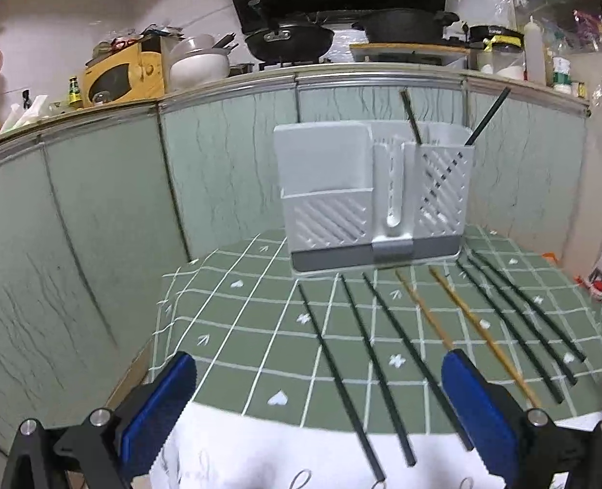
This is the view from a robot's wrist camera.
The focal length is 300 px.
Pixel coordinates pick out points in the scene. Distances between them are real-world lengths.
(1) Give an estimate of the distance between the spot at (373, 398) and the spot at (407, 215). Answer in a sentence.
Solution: The Euclidean distance from the spot at (373, 398) to the spot at (407, 215) measures 22.5 centimetres.
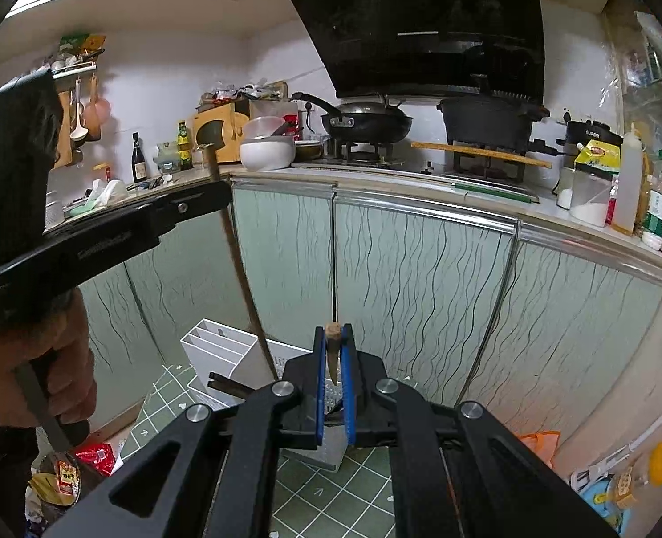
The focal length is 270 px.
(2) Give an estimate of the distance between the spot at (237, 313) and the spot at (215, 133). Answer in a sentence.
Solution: The Euclidean distance from the spot at (237, 313) to the spot at (215, 133) measures 83.7 centimetres.
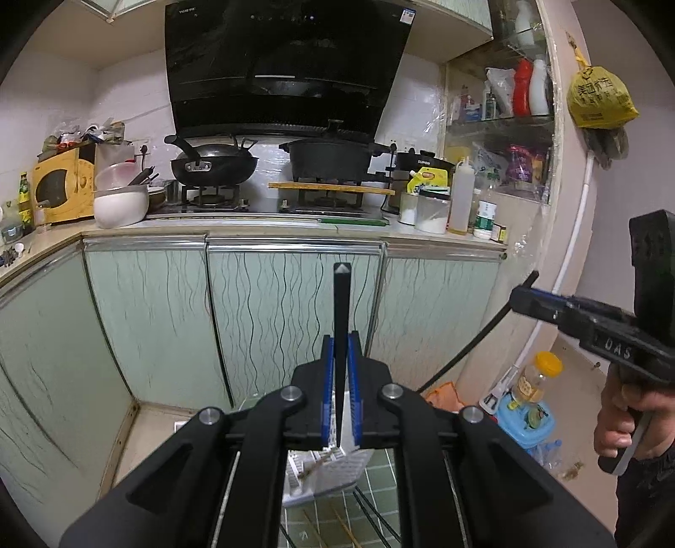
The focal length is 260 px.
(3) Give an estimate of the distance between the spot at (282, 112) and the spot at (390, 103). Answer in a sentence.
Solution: The Euclidean distance from the spot at (282, 112) to the spot at (390, 103) measures 51.2 centimetres.
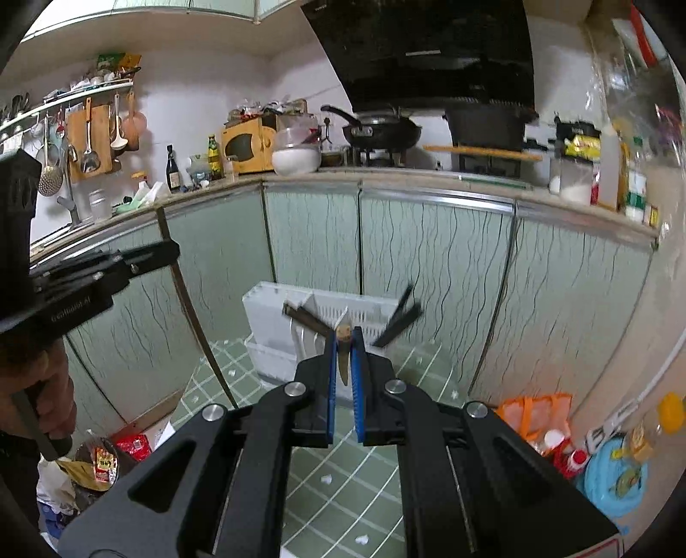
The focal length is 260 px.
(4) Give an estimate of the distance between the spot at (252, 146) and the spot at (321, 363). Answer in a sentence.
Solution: The Euclidean distance from the spot at (252, 146) to the spot at (321, 363) measures 131.8 centimetres.
